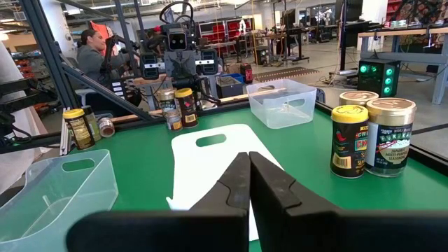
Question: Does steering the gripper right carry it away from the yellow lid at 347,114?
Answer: no

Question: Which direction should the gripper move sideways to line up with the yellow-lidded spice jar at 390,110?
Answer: right

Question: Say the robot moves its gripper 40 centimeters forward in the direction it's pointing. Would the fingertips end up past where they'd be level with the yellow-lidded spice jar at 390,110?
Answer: yes

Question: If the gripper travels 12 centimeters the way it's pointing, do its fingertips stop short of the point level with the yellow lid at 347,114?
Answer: yes

